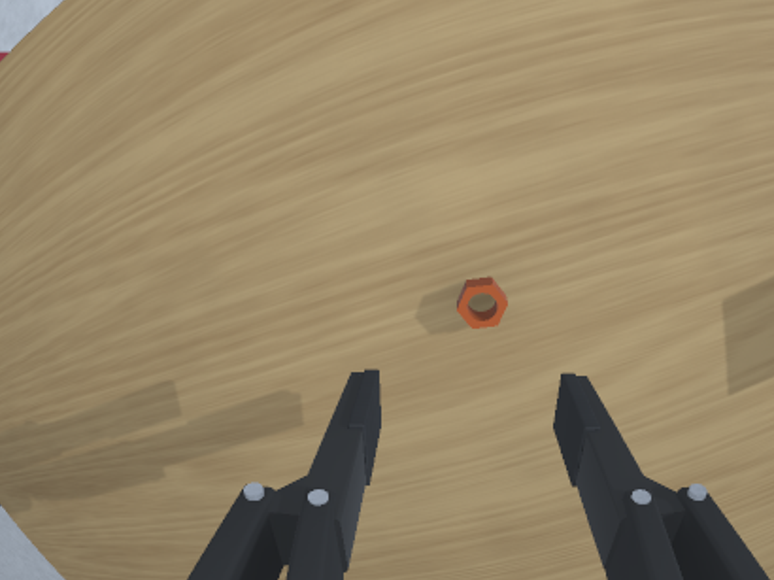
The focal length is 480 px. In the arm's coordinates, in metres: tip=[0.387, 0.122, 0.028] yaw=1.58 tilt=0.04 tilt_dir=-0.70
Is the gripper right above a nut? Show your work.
Nut: at (482, 316)
Going straight down, the gripper lands at: (466, 319)
Error right in the image ≈ 0.007 m
Error up in the image ≈ 0.004 m
Image right, in the arm's axes = (cos(yaw), sin(yaw)) = (cos(1.58), sin(1.58)) = (-0.009, 1.000)
Image up, in the arm's axes = (-sin(yaw), cos(yaw)) = (-1.000, -0.009)
Move = error right × image right + error up × image up = 0.007 × (-0.009, 1.000) + 0.004 × (-1.000, -0.009) = (-0.004, 0.007) m
Goal = tip + move = (0.387, 0.122) + (-0.004, 0.007) = (0.383, 0.129) m
Distance to move = √((-0.004)² + 0.007²) = 0.008 m
Lined up (within 0.02 m)? 0.008 < 0.02, so yes
